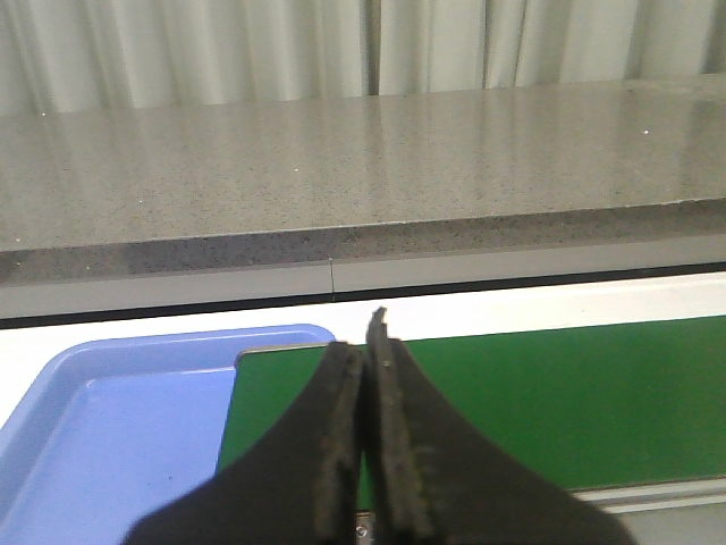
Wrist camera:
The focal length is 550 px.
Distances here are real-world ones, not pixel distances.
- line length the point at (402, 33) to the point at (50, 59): 0.678 metres
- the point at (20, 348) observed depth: 0.578 metres
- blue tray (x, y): (112, 409)
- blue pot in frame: No
